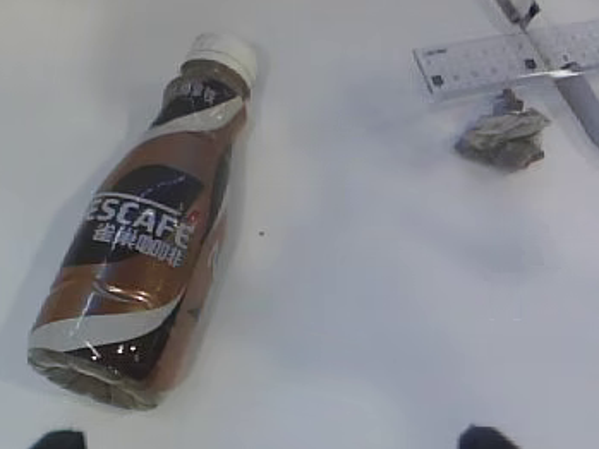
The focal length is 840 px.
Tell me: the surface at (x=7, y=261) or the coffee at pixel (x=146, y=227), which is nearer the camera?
the coffee at pixel (x=146, y=227)

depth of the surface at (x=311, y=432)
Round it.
~35 centimeters

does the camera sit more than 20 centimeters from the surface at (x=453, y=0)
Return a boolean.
true

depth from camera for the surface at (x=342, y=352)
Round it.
~36 centimeters

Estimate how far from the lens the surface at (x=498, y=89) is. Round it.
~42 centimeters

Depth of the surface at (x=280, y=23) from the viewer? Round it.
~43 centimeters

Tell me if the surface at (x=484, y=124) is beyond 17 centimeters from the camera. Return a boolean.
true

